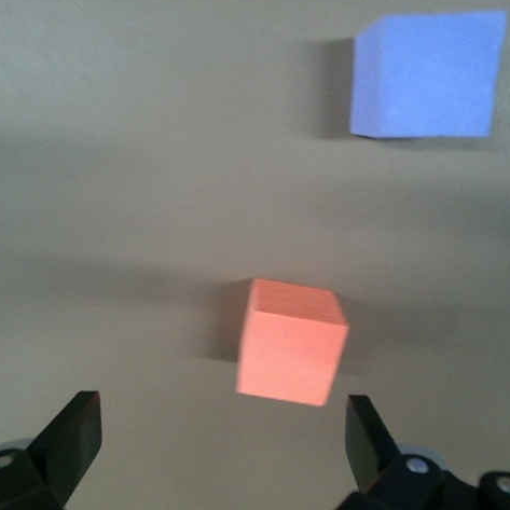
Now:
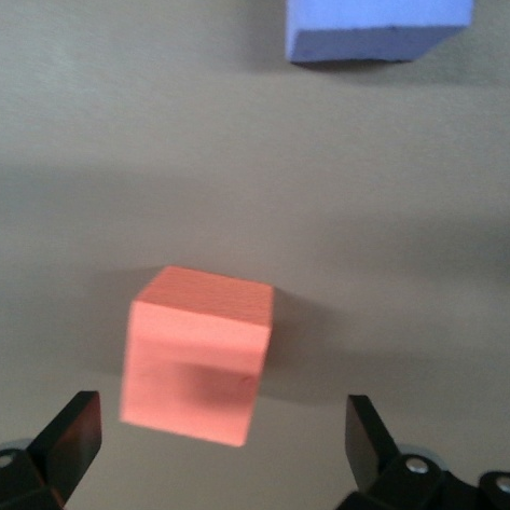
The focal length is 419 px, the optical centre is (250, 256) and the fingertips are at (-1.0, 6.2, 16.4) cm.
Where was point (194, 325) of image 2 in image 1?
[294, 326]
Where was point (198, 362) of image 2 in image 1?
[296, 351]
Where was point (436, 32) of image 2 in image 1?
[466, 137]
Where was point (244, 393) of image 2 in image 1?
[327, 370]
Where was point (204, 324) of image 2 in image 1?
[301, 325]
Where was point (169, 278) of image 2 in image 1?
[263, 290]
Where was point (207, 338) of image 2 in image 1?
[303, 334]
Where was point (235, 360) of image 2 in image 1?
[322, 349]
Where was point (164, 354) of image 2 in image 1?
[271, 346]
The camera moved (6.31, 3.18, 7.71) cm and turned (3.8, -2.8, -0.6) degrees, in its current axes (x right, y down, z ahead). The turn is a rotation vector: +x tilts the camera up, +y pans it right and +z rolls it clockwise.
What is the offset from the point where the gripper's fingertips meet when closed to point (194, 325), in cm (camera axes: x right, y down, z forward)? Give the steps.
Match in image 1: (294, 326)
Lens distortion: small
With the camera's turn undone = (294, 326) rotated by (-3.8, 2.8, 0.6) degrees = (315, 356)
Parallax in x = 315 - 194 = 121 px
Pixels from centre = 315 - 250 = 65 px
Depth = (focal length * move right - pixels from centre * move ahead) / parallax = (419 * 6.31 - 65 * 7.71) / 121 = (2643.89 - 501.15) / 121 = 2142.74 / 121 = 17.7 cm
Right of the camera = (x - centre x) * depth / focal length = (194 - 250) * 17.7 / 419 = -2.4 cm
Down from the camera = (y - centre y) * depth / focal length = (325 - 256) * 17.7 / 419 = 2.9 cm
Offset = (right, down, depth) - fingertips = (-2.4, 2.9, 17.7) - (-1.0, 6.2, 16.4) = (-1.4, -3.3, 1.3) cm
Between the fingers? no
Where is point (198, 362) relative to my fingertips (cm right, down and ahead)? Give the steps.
Match in image 1: (296, 351)
Lens distortion: small
With the camera's turn undone = (296, 351) rotated by (-3.8, 2.8, 0.6) degrees = (317, 382)
Parallax in x = 317 - 198 = 119 px
Pixels from centre = 317 - 250 = 67 px
Depth = (focal length * move right - pixels from centre * move ahead) / parallax = (419 * 6.31 - 67 * 7.71) / 119 = (2643.89 - 516.57) / 119 = 2127.32 / 119 = 17.9 cm
Right of the camera = (x - centre x) * depth / focal length = (198 - 250) * 17.9 / 419 = -2.2 cm
Down from the camera = (y - centre y) * depth / focal length = (362 - 256) * 17.9 / 419 = 4.5 cm
Offset = (right, down, depth) - fingertips = (-2.2, 4.5, 17.9) - (-1.0, 6.2, 16.4) = (-1.2, -1.7, 1.5) cm
Between the fingers? no
